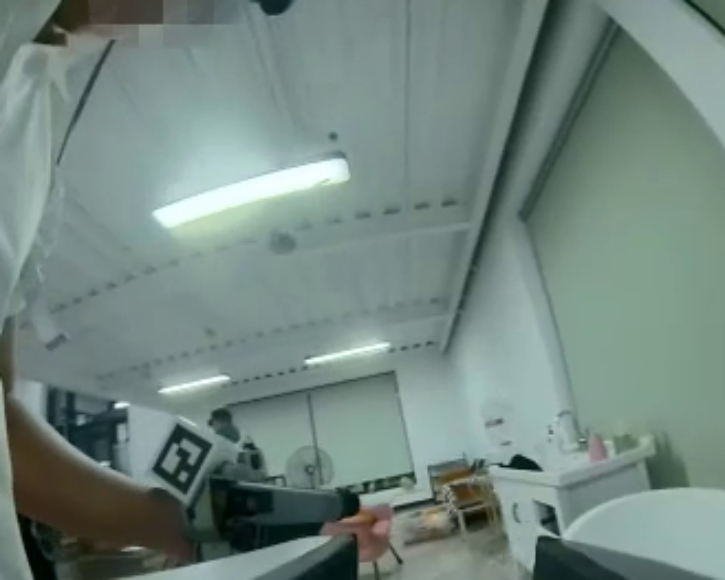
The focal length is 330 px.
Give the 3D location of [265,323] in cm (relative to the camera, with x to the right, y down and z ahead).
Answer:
(-122.8, 39.2, 427.8)

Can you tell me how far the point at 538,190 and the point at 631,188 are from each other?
3.184 feet

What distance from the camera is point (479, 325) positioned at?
3516mm

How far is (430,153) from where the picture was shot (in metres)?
2.344

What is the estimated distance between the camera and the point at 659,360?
3.511 ft

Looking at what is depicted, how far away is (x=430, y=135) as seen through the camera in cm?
220.1

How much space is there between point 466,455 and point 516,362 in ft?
9.804

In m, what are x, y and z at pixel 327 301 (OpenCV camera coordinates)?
(-0.416, 0.125, 4.017)

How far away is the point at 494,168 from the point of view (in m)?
2.221

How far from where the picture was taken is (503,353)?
2788 millimetres

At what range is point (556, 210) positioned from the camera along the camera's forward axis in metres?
1.968

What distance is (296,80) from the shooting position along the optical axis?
70.98 inches

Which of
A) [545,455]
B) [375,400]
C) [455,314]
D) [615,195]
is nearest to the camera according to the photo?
[615,195]

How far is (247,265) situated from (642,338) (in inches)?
124.18

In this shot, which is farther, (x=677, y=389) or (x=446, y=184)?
(x=446, y=184)

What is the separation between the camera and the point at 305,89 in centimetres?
185.8

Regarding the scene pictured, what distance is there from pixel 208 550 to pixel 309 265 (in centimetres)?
315.7

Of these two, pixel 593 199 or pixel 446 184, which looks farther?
pixel 446 184

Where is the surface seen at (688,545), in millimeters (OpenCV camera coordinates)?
(899, 697, 463)

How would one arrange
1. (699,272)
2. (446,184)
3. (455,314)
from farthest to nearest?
(455,314) > (446,184) > (699,272)

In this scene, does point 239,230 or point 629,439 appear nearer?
point 629,439

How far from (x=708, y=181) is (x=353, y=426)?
546.1cm

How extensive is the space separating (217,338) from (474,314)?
333.7cm
